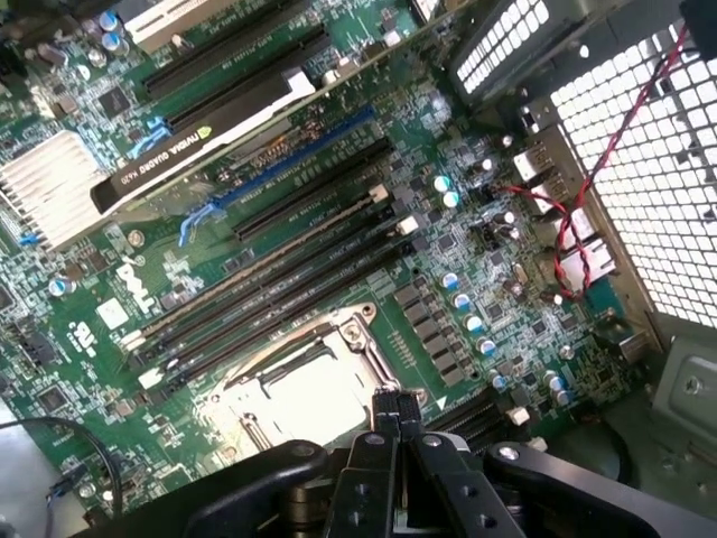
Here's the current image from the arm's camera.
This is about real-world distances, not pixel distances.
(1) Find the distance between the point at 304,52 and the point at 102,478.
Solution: about 9.7 inches
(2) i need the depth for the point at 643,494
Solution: about 3.2 inches
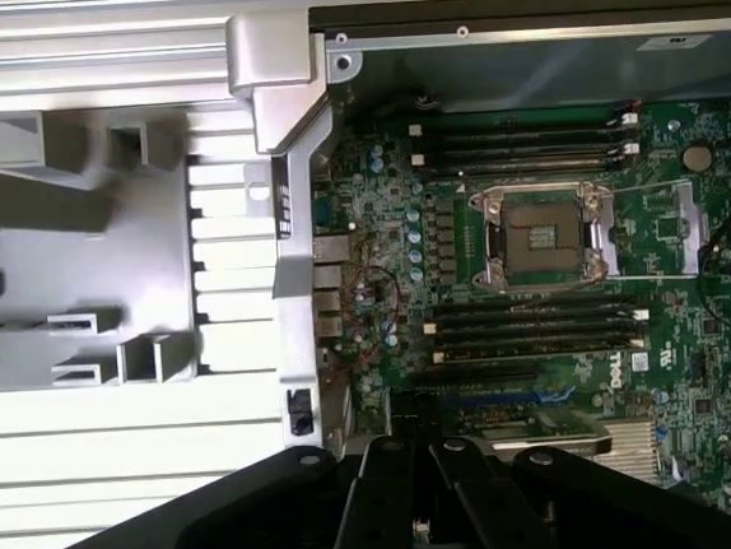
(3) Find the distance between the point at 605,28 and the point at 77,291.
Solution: about 14.5 inches
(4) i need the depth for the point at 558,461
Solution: about 4.1 inches
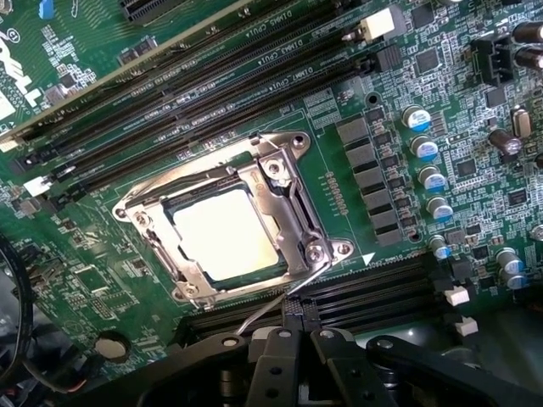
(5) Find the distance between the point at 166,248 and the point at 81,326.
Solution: about 4.0 inches
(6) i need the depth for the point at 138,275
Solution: about 7.2 inches
